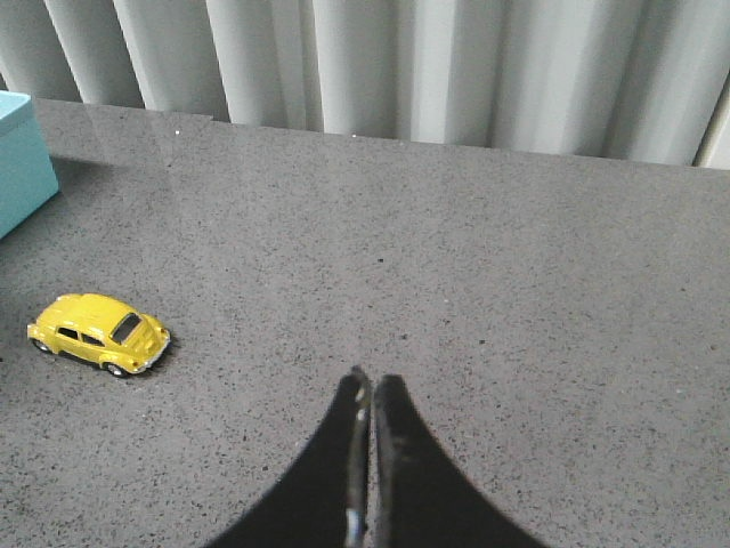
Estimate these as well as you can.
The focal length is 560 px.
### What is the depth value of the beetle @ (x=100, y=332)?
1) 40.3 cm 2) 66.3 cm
1)

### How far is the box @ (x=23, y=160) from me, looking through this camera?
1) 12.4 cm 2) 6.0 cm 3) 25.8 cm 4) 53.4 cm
4)

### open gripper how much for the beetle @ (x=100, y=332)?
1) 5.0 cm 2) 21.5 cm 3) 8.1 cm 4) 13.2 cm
1)

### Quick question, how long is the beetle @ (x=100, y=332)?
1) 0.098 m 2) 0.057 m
1)

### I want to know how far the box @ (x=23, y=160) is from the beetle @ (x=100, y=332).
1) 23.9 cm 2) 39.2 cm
1)

